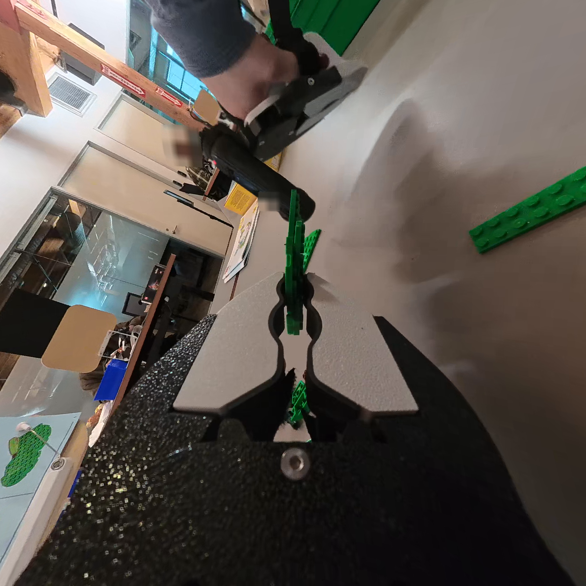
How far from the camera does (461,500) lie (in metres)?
0.045

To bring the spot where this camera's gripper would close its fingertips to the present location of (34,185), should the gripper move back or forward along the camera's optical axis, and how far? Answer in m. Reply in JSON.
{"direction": "forward", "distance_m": 3.013}

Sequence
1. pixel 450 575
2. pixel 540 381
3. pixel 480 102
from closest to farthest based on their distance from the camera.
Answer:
1. pixel 450 575
2. pixel 540 381
3. pixel 480 102

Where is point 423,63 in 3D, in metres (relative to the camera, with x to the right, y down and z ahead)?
(0.125, -0.221, 0.236)

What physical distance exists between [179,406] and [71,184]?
4806 millimetres

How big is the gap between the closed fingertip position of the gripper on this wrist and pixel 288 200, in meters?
0.126

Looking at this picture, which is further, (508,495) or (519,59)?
(519,59)

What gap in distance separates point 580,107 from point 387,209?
110 mm

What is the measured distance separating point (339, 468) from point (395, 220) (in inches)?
7.46

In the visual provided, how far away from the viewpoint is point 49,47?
351.3cm

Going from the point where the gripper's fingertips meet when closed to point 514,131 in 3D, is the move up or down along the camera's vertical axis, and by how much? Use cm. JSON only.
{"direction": "up", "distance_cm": 8.4}

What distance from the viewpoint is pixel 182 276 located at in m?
4.054

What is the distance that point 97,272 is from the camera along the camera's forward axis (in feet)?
10.975

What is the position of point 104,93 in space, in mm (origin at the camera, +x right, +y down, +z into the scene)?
(-3034, -3206, 3957)

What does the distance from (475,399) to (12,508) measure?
1.457ft

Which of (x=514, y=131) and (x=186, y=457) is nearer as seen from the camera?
(x=186, y=457)

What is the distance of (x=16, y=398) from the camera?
8.624 feet

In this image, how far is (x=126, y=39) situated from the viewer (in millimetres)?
3630

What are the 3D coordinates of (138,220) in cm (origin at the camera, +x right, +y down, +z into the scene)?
(-232.1, -108.4, 369.2)

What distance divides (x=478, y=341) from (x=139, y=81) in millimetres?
4224

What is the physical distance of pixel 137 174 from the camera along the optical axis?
3974 mm

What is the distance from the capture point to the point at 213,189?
9.111ft

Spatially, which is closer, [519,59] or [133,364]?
[519,59]

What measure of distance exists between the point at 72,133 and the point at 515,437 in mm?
5328

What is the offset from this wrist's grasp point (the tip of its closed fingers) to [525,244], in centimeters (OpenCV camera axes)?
(11.3, -1.5, -2.4)

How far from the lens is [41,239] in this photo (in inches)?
123.26

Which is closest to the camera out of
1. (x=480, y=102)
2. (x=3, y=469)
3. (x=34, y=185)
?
(x=480, y=102)
